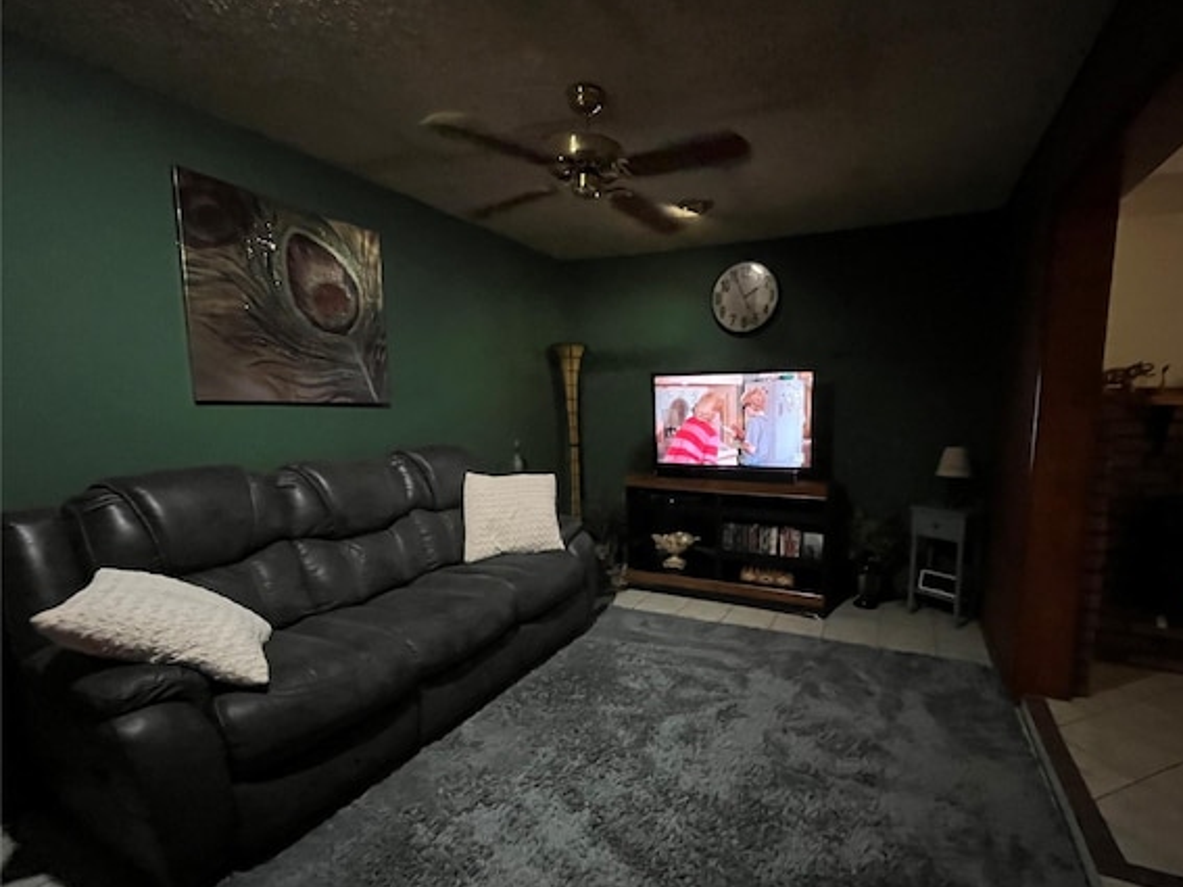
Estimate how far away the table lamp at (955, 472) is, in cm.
314.5
